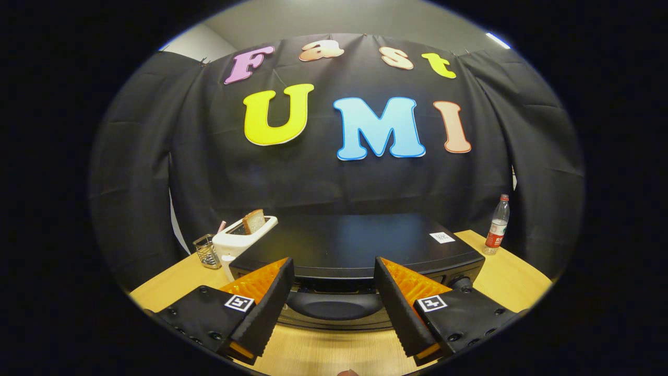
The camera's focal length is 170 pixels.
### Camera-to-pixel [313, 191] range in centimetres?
60.0

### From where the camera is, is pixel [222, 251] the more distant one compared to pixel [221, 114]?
no

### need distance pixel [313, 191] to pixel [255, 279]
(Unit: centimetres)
51.3

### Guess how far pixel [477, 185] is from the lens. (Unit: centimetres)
58.4

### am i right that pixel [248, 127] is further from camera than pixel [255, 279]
yes

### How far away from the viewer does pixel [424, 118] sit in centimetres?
57.4

